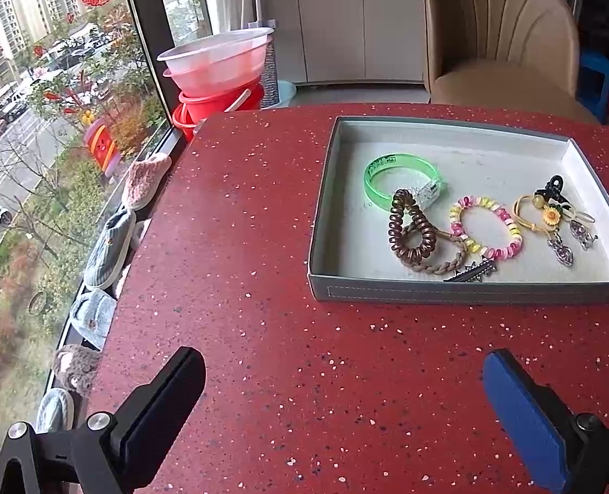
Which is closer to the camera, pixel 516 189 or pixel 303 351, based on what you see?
pixel 303 351

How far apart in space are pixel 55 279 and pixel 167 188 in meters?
0.631

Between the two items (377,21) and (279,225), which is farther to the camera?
(377,21)

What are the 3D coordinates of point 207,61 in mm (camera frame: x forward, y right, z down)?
(855, -297, -541)

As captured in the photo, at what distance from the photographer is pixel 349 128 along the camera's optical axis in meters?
0.360

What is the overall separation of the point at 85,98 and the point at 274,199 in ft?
2.753

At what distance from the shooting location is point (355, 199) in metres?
0.313

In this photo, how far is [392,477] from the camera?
0.167 metres

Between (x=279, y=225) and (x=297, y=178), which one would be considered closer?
(x=279, y=225)

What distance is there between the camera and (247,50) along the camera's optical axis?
879 mm

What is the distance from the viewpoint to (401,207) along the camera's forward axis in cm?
25.3

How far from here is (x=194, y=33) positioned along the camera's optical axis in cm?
126.5

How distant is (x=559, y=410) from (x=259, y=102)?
117.8cm

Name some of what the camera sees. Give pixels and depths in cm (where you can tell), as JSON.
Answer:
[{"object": "tan chair", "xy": [498, 29], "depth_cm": 77.1}, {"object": "red bucket", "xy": [208, 105], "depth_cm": 100.1}, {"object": "green bangle", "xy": [397, 162]}, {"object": "yellow flower hair tie", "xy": [544, 214]}, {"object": "brown coil hair tie", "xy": [408, 230]}, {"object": "shallow grey tray", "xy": [476, 291], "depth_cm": 21.2}]

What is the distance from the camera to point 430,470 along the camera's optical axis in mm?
165

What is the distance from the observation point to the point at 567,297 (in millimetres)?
202

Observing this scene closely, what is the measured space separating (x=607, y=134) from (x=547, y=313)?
410mm

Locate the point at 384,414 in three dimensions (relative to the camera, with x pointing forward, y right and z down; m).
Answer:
(0.195, 0.050, 0.109)
